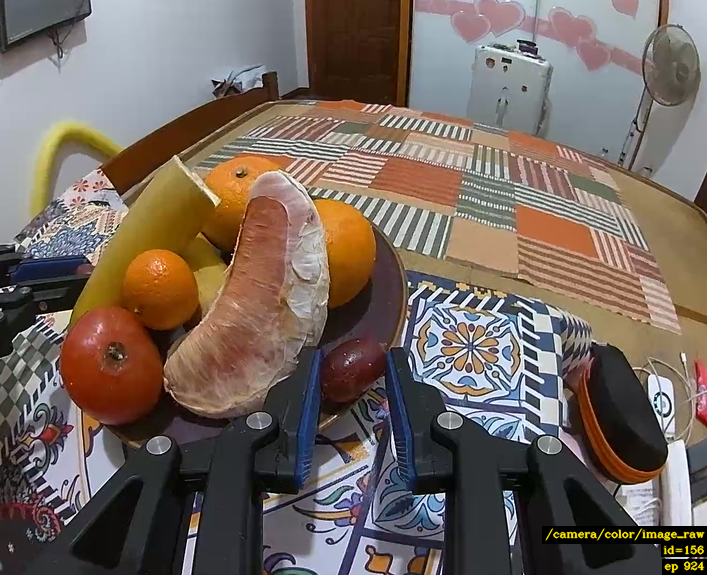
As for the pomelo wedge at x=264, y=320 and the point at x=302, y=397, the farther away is the pomelo wedge at x=264, y=320.
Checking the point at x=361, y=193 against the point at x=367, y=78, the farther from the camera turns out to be the point at x=367, y=78.
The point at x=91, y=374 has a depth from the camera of 0.089 meters.
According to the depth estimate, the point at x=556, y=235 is 0.552 meters from the camera.
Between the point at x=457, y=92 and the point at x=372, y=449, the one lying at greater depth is the point at x=457, y=92.
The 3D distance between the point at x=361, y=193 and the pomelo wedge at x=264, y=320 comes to 0.558 meters.
